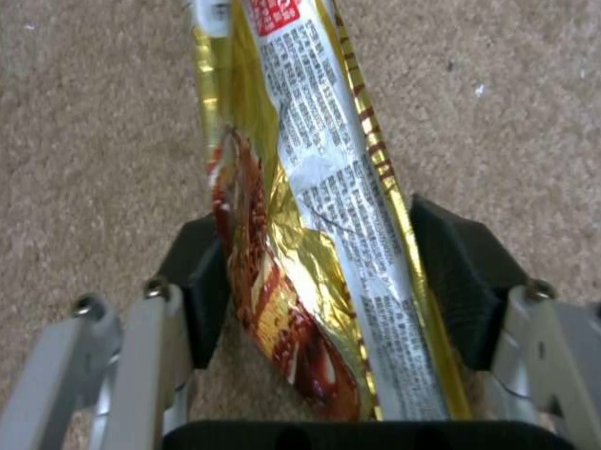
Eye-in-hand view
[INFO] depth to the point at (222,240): 0.099 metres
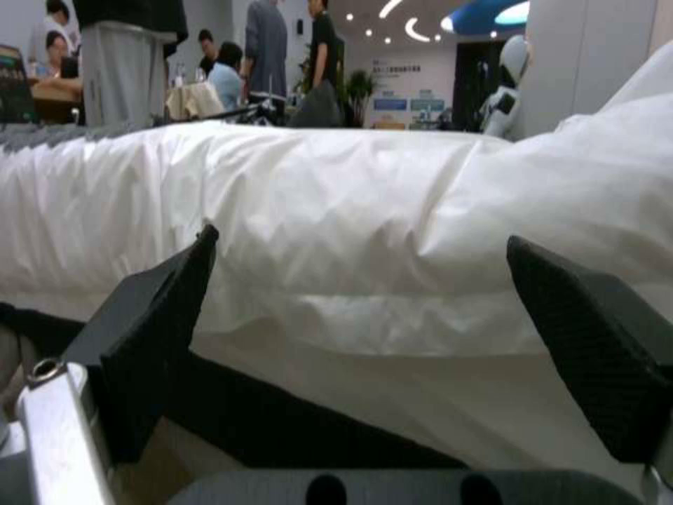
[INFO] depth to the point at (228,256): 0.372 metres
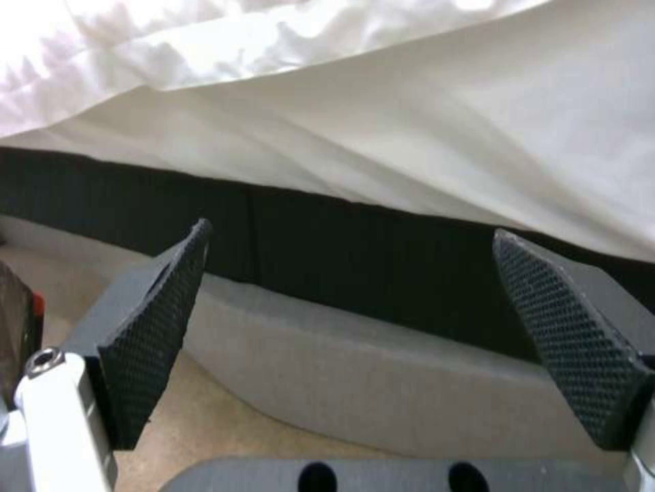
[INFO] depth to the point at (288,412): 0.563 metres
